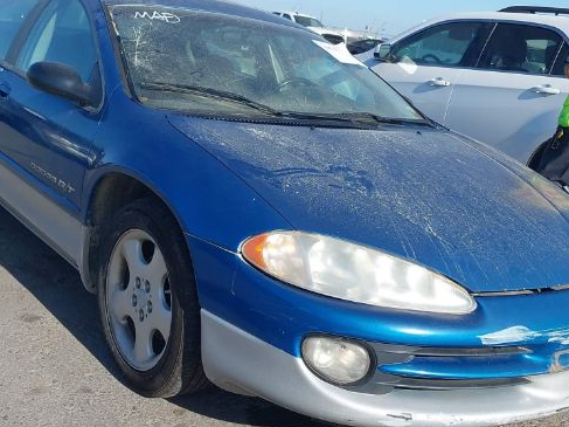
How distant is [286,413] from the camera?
2.92 meters

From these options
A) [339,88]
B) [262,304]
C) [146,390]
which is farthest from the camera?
[339,88]

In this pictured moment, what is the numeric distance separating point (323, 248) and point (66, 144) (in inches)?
55.2

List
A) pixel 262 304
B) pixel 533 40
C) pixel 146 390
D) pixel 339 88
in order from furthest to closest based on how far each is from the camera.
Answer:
pixel 533 40 > pixel 339 88 > pixel 146 390 > pixel 262 304

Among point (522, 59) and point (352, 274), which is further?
point (522, 59)

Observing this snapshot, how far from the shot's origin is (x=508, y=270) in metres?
2.52

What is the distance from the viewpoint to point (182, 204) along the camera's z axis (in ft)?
8.57

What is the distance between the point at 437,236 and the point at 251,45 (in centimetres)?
165

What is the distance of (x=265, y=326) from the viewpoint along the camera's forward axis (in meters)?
2.36

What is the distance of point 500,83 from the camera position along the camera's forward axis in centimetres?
602

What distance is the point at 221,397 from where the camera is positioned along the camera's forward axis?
298 cm

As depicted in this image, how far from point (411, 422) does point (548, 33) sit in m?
4.36

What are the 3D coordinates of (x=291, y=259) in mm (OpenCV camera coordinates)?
(21, 134, 2374)

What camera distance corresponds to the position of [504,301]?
2.43 metres

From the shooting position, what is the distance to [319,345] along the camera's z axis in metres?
2.34

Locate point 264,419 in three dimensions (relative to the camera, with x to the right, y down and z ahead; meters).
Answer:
(-0.07, 0.72, 2.86)

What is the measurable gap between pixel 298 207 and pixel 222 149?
43 cm

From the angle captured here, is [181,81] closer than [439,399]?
No

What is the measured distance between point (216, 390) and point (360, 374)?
0.83 m

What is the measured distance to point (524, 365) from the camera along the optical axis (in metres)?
2.42

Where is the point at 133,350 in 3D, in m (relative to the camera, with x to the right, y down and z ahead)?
(-0.55, 0.50, 2.95)

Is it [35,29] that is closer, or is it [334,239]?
[334,239]

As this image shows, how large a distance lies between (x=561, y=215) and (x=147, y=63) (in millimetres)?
1759
